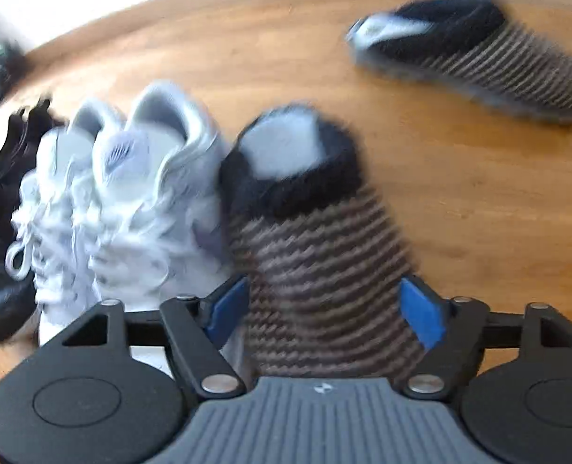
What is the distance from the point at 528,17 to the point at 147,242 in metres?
0.536

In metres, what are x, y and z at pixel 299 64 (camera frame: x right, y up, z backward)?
(0.013, 0.199, -0.383)

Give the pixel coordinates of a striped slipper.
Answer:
[314,232]

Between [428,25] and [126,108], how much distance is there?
42.3 cm

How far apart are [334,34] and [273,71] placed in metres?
0.098

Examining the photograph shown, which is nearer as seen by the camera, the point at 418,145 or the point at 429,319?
the point at 429,319

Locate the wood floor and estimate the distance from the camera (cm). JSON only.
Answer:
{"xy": [530, 204], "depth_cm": 23.4}

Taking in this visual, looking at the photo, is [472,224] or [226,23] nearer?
[472,224]

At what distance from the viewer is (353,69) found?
355 millimetres

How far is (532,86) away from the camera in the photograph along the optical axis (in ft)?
0.745

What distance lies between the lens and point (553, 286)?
20.3 cm

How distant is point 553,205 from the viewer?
226 mm

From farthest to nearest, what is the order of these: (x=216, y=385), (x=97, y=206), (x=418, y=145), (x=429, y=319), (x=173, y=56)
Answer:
(x=173, y=56) → (x=418, y=145) → (x=97, y=206) → (x=429, y=319) → (x=216, y=385)

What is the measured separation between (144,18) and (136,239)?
2.104 feet

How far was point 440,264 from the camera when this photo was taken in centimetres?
23.5

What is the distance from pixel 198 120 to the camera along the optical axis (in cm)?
22.1

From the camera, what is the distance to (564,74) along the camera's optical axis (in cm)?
21.3

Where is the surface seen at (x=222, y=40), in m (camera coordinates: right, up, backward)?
(-0.103, 0.288, -0.467)

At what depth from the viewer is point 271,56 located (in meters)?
0.407
